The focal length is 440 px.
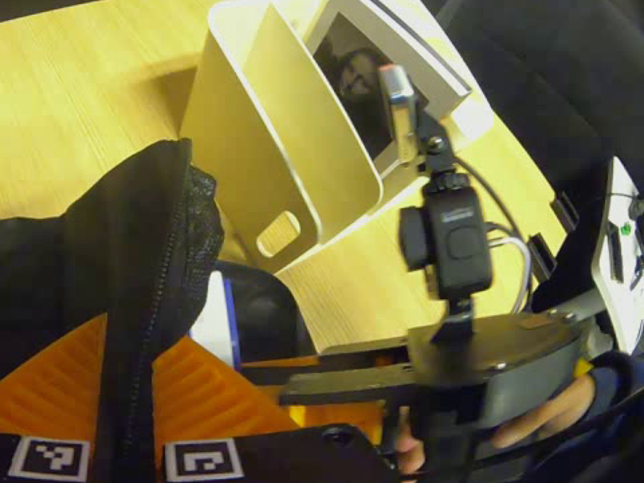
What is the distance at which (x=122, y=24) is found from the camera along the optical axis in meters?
0.471

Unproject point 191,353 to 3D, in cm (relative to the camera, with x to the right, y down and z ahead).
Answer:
(-3.5, 3.9, 12.1)

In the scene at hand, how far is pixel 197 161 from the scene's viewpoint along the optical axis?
458 mm

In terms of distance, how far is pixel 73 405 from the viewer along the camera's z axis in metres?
0.086

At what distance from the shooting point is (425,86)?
0.356 meters

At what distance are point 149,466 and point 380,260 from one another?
1.591 feet

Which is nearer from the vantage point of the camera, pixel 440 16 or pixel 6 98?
pixel 6 98

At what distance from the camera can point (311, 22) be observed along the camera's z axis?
16.99 inches

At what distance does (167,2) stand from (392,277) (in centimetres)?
55.1

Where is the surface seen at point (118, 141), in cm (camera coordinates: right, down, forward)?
(-22.3, -12.5, 42.2)

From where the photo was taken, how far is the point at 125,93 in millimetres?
445

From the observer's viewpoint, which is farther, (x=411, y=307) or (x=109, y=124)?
(x=411, y=307)

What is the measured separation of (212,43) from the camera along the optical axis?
0.324 m

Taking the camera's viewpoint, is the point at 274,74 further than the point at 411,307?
No

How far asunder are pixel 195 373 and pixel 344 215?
319 mm

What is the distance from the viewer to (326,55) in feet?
1.365

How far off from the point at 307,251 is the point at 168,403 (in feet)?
0.914

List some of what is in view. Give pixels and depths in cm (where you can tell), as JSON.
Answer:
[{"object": "white bookshelf", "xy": [266, 134], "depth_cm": 33.9}, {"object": "portrait cover", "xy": [373, 67]}]
